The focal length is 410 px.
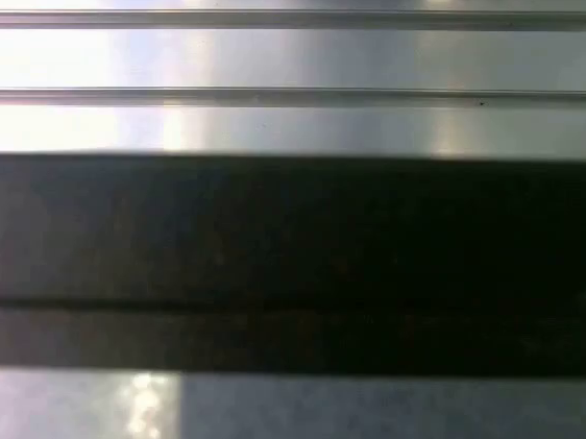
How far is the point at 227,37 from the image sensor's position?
0.21 meters

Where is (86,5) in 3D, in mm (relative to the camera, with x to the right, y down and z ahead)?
(-102, -105, 203)

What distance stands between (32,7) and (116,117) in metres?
0.07

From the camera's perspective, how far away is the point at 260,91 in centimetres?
20.7

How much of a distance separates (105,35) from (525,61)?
208 millimetres

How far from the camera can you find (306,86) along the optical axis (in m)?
0.21

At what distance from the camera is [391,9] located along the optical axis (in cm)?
21.1

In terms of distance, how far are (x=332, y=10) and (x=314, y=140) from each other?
66mm

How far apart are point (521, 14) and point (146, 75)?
18.9 centimetres

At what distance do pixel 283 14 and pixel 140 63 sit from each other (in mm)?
75

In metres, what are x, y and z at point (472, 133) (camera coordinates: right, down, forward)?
(0.088, -0.042, 0.205)

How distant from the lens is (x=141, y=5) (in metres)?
0.21

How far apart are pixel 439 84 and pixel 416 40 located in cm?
2.5

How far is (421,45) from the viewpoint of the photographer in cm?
21.0

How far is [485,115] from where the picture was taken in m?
0.21

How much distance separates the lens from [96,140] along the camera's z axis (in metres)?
0.20

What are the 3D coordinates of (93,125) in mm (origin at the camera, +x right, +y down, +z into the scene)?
(-98, -46, 201)

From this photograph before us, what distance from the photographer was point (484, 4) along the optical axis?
0.693ft
